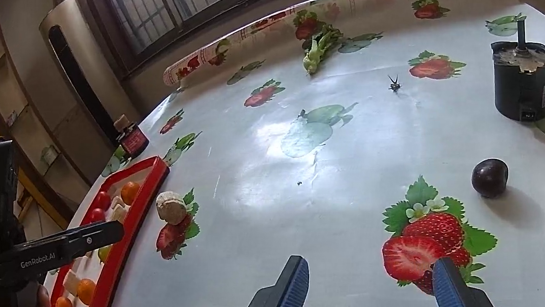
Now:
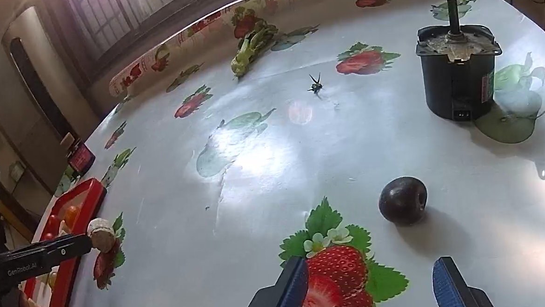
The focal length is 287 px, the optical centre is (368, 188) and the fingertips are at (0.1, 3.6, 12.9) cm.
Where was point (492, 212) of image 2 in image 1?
out of view
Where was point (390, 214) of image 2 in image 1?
[481, 187]
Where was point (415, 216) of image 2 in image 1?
[501, 190]
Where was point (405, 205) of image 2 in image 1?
[494, 180]
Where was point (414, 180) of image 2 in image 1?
[499, 162]
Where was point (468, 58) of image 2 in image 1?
[535, 70]
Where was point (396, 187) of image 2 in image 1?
[486, 166]
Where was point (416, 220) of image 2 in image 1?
[500, 194]
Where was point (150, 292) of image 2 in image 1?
[232, 260]
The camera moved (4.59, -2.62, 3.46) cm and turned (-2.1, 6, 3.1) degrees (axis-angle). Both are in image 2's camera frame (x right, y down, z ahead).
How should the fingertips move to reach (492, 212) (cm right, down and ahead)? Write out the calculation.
Same point in image 1: out of view, so can't triangulate
Depth: about 16.0 cm
Right of the camera: about 7.4 cm
Down from the camera: about 1.4 cm
Offset = (right, down, depth) - fingertips = (7.4, 1.4, 16.0) - (0.1, 3.6, 12.9) = (7.3, -2.2, 3.1) cm
Between the fingers? no
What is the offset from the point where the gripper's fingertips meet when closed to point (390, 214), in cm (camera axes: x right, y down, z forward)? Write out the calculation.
Same point in image 1: (481, 187)
Lens distortion: too large to triangulate
Depth: about 15.9 cm
Right of the camera = (x - centre x) * depth / focal length = (390 - 368) * 15.9 / 287 = 1.2 cm
Down from the camera = (y - centre y) * depth / focal length = (214 - 188) * 15.9 / 287 = 1.4 cm
Offset = (right, down, depth) - fingertips = (1.2, 1.4, 15.9) - (0.1, 3.6, 12.9) = (1.1, -2.2, 3.0) cm
Between the fingers? no
